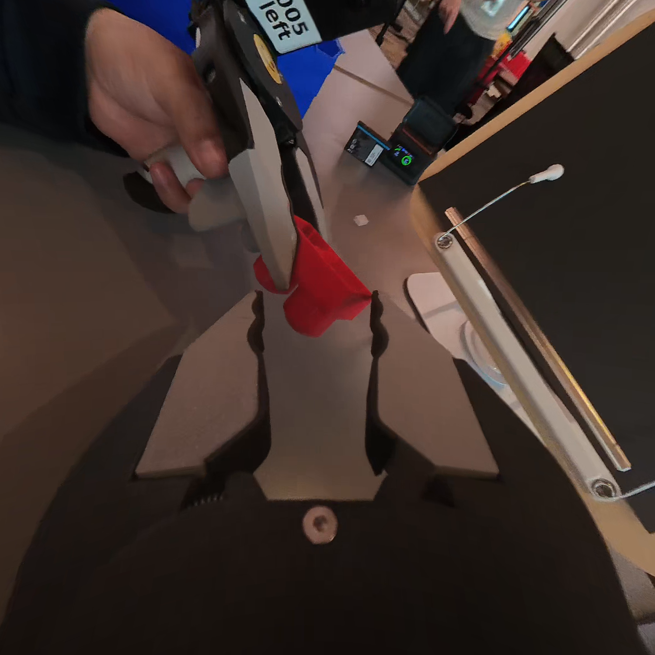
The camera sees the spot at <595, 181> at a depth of 21.4 cm.
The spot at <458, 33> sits 142.0 cm from the camera.
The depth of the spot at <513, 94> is 123.2 cm.
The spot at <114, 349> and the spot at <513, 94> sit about 169.5 cm from each other.
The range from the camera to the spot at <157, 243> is 21.5 cm.
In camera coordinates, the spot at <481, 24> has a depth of 138.5 cm.
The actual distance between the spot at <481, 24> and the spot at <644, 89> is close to 179.6 cm.
